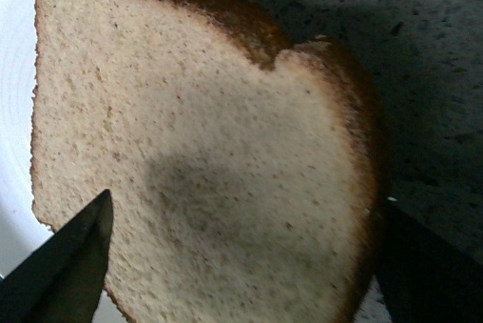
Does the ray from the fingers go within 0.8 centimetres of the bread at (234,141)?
nope
